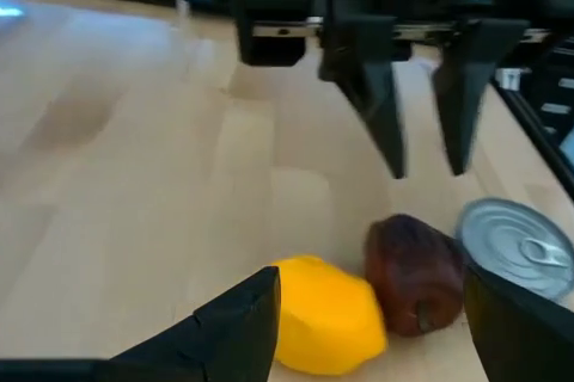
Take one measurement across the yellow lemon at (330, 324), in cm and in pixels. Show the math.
Real span ≈ 6.0 cm
Edge pixels: (330, 265), (331, 373)
Span in pixels = √((331 - 330)² + (373 - 265)²) = 108 px
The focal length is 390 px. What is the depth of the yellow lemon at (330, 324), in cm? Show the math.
Distance = focal length × real span / span in pixels = 390 × 6.0 / 108 = 21.7 cm
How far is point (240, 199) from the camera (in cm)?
31.4
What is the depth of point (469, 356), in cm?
26.6
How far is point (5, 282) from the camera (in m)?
0.224
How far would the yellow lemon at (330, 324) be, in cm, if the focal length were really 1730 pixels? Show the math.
Distance = focal length × real span / span in pixels = 1730 × 6.0 / 108 = 96.1 cm
